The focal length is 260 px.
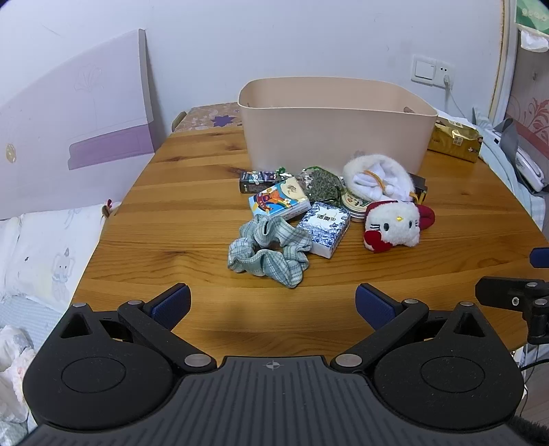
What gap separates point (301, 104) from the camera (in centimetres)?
46.5

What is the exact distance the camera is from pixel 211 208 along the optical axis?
345 mm

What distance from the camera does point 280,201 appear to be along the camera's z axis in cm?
29.8

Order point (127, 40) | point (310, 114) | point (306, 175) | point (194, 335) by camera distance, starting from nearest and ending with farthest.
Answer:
point (194, 335)
point (310, 114)
point (306, 175)
point (127, 40)

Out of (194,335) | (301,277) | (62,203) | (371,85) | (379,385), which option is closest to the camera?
(379,385)

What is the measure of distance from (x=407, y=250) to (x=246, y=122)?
0.257 metres

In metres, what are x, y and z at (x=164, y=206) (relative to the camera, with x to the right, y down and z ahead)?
(-0.161, -0.027, 0.355)

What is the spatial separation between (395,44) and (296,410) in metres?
0.840

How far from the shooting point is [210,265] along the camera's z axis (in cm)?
27.4

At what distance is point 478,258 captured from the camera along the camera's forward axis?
0.251 m

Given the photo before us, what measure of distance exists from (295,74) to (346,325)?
673 mm

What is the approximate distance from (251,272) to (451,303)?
21.5cm

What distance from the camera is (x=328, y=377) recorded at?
54 mm

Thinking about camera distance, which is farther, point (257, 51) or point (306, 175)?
point (257, 51)

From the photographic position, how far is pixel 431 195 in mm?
344

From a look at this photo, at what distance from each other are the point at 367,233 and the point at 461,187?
261 mm

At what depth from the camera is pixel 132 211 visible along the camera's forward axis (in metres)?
0.355

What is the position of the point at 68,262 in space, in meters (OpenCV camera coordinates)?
(-0.674, 0.124, 0.635)

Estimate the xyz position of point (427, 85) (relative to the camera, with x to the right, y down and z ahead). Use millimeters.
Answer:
(496, -451, 628)

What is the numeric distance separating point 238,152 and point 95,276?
1.055ft

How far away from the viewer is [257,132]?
31.7 centimetres

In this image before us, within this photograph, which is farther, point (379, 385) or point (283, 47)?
point (283, 47)
